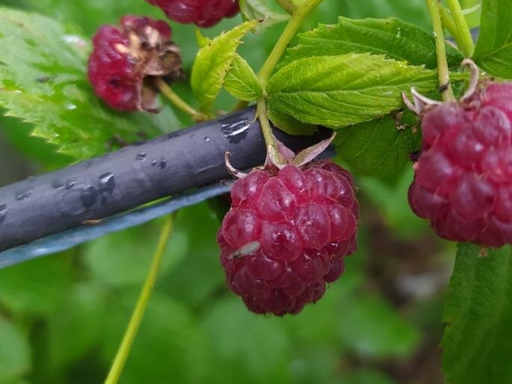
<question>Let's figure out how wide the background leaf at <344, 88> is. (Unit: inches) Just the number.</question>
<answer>0.3</answer>
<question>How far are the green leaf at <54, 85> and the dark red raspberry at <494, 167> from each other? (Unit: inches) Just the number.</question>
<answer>2.6</answer>
